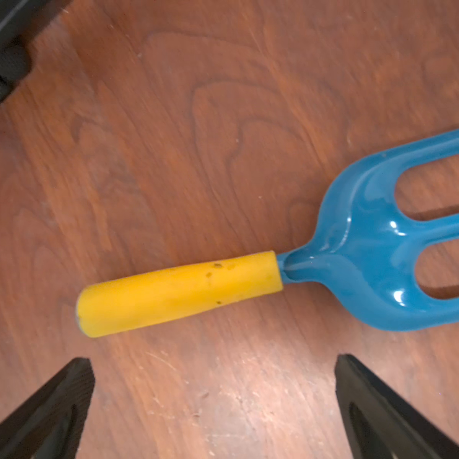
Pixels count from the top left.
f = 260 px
In the gripper's forward direction, the gap from the tips to the yellow handle measures 31 mm.
The z-distance from the camera to the blue rake is 112 mm.
The lateral shift required before the jaws line up with the blue rake is 67 mm to the right.
For the fingers to line up with the yellow handle, the hand should shift 19 mm to the left.
To bring the jaws onto the yellow handle vertically in the wrist view, the gripper should travel 8 mm up.
